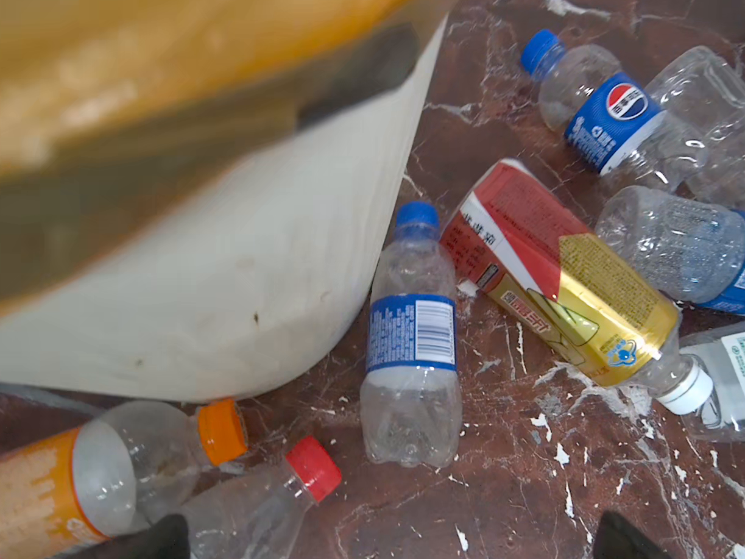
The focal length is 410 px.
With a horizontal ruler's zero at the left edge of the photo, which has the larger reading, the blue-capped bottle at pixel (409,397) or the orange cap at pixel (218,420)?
the blue-capped bottle

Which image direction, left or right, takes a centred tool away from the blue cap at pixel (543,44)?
left

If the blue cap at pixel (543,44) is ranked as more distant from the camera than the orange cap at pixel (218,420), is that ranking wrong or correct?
correct

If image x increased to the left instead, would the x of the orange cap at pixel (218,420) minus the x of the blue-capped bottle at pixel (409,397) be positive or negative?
positive

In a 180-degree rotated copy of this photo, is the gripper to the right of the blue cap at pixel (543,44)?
yes

